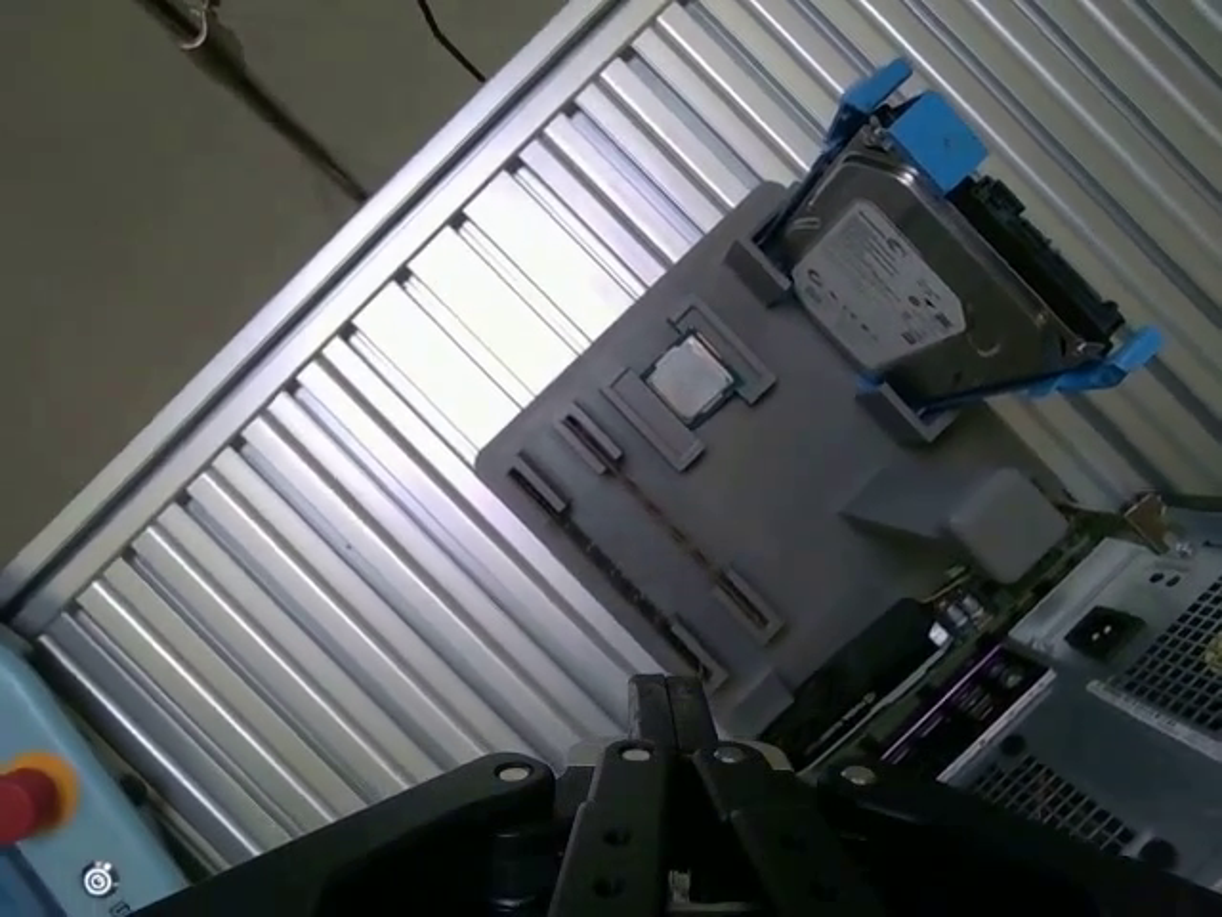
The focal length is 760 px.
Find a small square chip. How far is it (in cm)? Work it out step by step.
Pixel: (688, 379)
Edges: (665, 352), (715, 407)
Span in the image = sqrt((715 - 665)^2 + (407 - 352)^2) = 74 px
Physical span: about 3.6 cm
Depth = focal length * physical span / span in the image = 760 * 3.6 / 74 = 37.0 cm
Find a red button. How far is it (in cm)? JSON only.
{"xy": [23, 805], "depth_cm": 32.6}
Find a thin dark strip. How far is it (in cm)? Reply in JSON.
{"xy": [676, 537], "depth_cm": 37.1}
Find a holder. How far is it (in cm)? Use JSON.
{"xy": [802, 480], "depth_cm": 37.1}
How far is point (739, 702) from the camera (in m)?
0.372
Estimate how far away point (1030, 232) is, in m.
0.221
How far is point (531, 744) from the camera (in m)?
0.379
